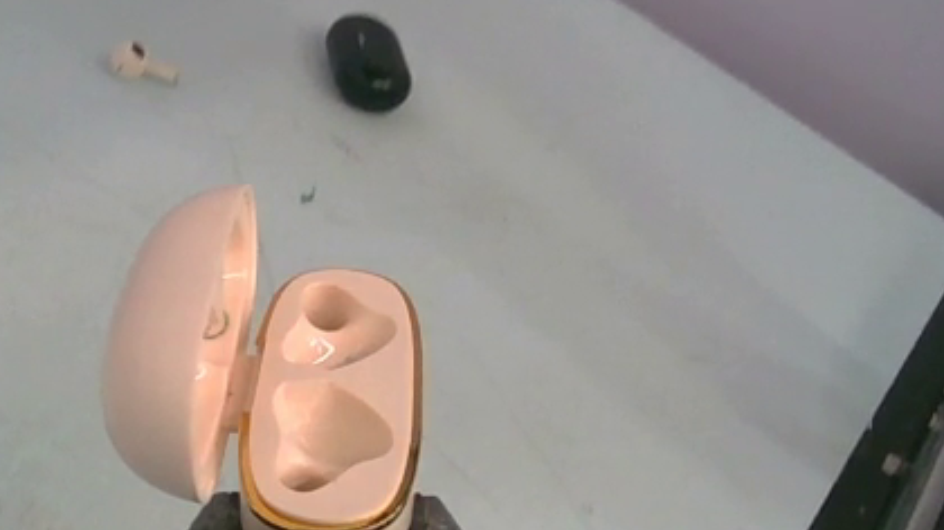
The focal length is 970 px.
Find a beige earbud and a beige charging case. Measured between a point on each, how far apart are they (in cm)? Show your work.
Beige earbud: pixel (131, 64), depth ~ 44.2 cm
Beige charging case: pixel (315, 389), depth ~ 12.5 cm
Offset in the image plane ~ 18.1 cm
Depth offset = 44.2 - 12.5 = 31.7 cm
Total distance = sqrt(offset in the image plane**2 + depth offset**2) = sqrt(18.1**2 + 31.7**2) = 36.5 cm
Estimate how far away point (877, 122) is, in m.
0.647
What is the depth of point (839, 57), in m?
0.644
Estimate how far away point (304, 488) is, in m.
0.118
